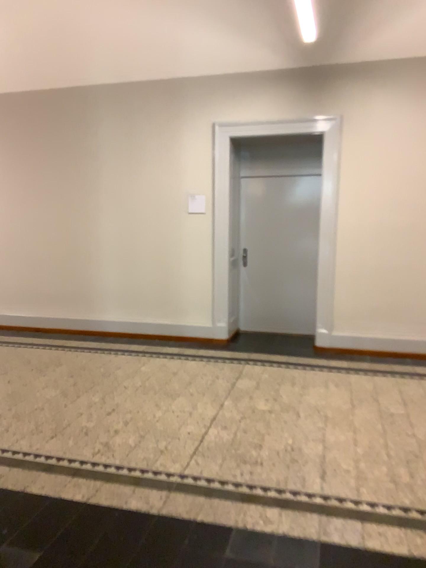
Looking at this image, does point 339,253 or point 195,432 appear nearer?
point 195,432

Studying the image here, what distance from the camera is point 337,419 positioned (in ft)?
11.5

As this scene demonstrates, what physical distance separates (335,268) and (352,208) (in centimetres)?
65

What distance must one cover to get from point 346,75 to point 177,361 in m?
3.48

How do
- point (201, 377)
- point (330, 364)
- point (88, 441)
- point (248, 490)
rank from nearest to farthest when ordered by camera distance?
point (248, 490) < point (88, 441) < point (201, 377) < point (330, 364)

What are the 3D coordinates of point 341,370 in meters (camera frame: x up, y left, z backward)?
(-0.91, -1.27, -4.61)

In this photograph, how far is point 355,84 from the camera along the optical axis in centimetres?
484

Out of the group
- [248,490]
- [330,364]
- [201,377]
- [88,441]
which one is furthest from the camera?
[330,364]

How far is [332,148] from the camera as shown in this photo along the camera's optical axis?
4.89 metres

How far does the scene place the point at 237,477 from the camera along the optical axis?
2.74 meters

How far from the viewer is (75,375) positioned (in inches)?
175

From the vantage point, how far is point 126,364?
15.8ft

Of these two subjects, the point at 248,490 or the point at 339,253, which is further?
the point at 339,253

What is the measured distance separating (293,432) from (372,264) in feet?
7.65

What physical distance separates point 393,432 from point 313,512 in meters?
1.16

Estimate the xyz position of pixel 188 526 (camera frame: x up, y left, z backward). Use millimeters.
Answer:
(-1221, 116, -2305)

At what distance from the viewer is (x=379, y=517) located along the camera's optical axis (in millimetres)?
2383

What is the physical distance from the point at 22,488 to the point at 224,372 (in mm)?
2279

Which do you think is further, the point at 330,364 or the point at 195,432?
the point at 330,364

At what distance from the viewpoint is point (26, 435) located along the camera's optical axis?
325cm

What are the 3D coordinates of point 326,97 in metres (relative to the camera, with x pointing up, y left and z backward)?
(1.90, -1.20, -4.95)

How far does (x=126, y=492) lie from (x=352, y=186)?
3.70 metres

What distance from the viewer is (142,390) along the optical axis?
13.3ft
